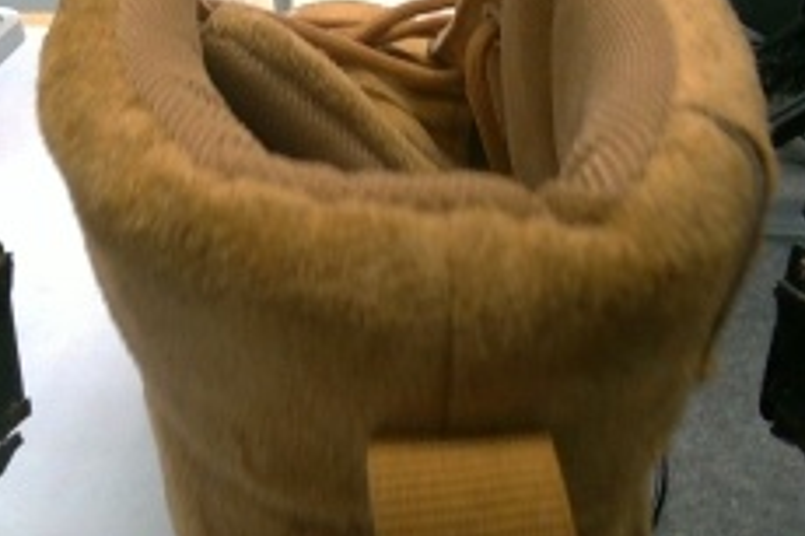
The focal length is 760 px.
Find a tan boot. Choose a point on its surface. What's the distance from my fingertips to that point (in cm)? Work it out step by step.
Where the fingertips would meet: at (380, 264), depth ≈ 11.2 cm
Tan boot: at (418, 324), depth ≈ 6.0 cm
Ahead = object depth - fingertip depth = 6.0 - 11.2 = -5.2 cm
Right of the fingertips ≈ -0.1 cm
Down from the fingertips ≈ 0.2 cm
Straight-line distance = √(ahead² + right² + down²) = √((-5.2)² + (-0.1)² + 0.2²) = 5.2 cm
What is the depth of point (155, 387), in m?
0.08
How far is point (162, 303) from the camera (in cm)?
7.0
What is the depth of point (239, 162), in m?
0.07
